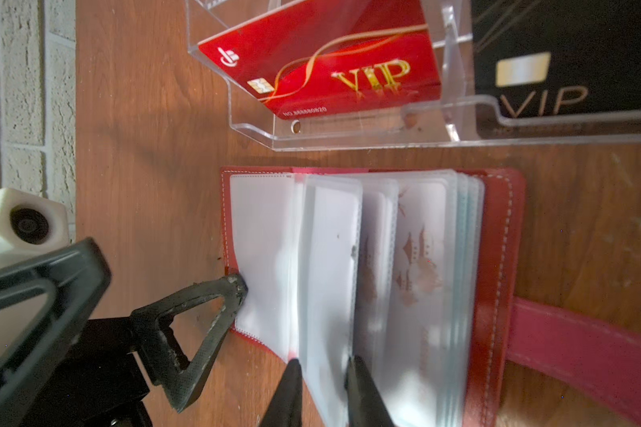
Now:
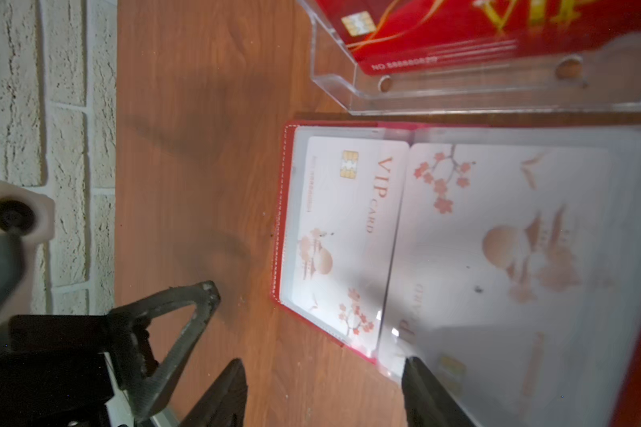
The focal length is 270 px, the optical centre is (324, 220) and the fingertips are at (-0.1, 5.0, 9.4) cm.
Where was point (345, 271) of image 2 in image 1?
[276, 287]
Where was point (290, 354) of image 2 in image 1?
[239, 367]
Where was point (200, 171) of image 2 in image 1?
[156, 203]
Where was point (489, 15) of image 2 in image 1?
[345, 82]
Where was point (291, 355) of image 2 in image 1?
[241, 367]
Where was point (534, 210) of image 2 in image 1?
[406, 232]
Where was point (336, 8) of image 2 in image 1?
[240, 75]
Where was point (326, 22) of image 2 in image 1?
[238, 83]
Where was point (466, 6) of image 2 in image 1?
[328, 76]
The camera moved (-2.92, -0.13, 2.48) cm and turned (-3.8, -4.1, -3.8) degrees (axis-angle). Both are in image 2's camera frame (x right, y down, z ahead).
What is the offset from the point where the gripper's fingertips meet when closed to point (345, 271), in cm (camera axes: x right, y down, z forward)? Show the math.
In image 1: (276, 287)
Lens distortion: small
Without the rotation = (276, 287) rotated by (3.8, 4.1, 3.8) degrees = (293, 265)
Parallax in x = 293 - 345 = -52 px
Pixels from centre = 293 - 324 = -31 px
Depth = (focal length * move right - pixels from centre * move ahead) / parallax = (270 * (-2.92) - (-31) * 2.48) / (-52) = (-788.4 - (-76.88)) / (-52) = -711.52 / (-52) = 13.7 cm
Right of the camera ≈ 1.1 cm
Down from the camera ≈ 2.4 cm
Offset = (right, down, depth) - fingertips = (1.1, 2.4, 13.7) - (-0.1, 5.0, 9.4) = (1.2, -2.6, 4.3) cm
Between the fingers? no
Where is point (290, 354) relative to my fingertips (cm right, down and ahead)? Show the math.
In image 1: (239, 367)
Lens distortion: small
Without the rotation = (239, 367) rotated by (3.8, 4.1, 3.8) degrees = (254, 337)
Parallax in x = 254 - 290 = -36 px
Pixels from centre = 254 - 324 = -70 px
Depth = (focal length * move right - pixels from centre * move ahead) / parallax = (270 * (-2.92) - (-70) * 2.48) / (-36) = (-788.4 - (-173.6)) / (-36) = -614.8 / (-36) = 17.1 cm
Right of the camera ≈ -2.2 cm
Down from the camera ≈ 8.0 cm
Offset = (right, down, depth) - fingertips = (-2.2, 8.0, 17.1) - (-0.1, 5.0, 9.4) = (-2.1, 3.0, 7.7) cm
Between the fingers? no
